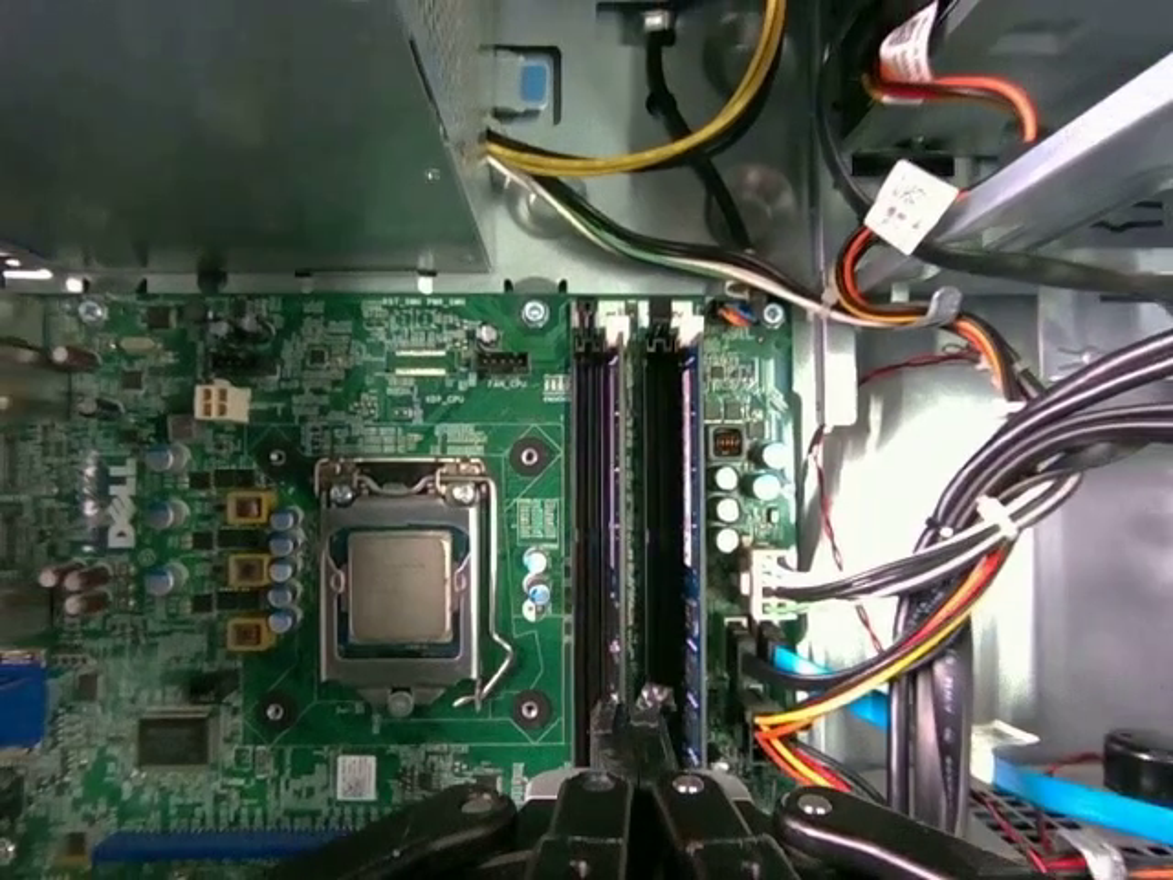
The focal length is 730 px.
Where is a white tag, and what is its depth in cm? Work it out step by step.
Location: (913, 200)
Opposite edges: (881, 188), (935, 224)
Size in pixels = sqrt((935 - 881)^2 + (224 - 188)^2) = 65 px
Physical size: about 1.3 cm
Depth = focal length * physical size / size in pixels = 730 * 1.3 / 65 = 14.6 cm
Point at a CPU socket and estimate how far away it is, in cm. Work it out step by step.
Location: (405, 521)
Opposite edges: (405, 459), (405, 712)
Size in pixels = 712 - 459 = 253 px
Physical size: about 7.4 cm
Depth = focal length * physical size / size in pixels = 730 * 7.4 / 253 = 21.4 cm
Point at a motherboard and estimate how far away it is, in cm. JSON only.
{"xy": [343, 549], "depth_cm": 21.1}
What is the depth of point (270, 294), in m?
0.218
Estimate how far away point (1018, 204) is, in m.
0.134
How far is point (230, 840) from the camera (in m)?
0.208
